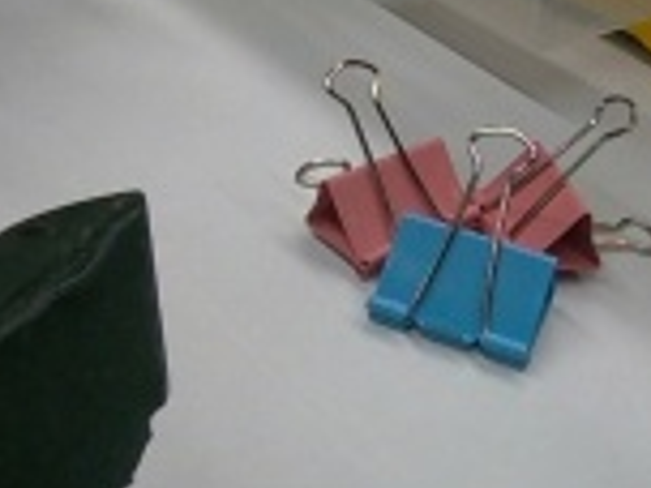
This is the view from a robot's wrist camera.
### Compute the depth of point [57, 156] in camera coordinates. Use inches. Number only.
11.5

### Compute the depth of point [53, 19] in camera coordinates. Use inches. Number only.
14.5

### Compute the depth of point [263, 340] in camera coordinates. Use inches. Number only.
9.1

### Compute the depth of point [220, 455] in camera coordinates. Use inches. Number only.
8.0

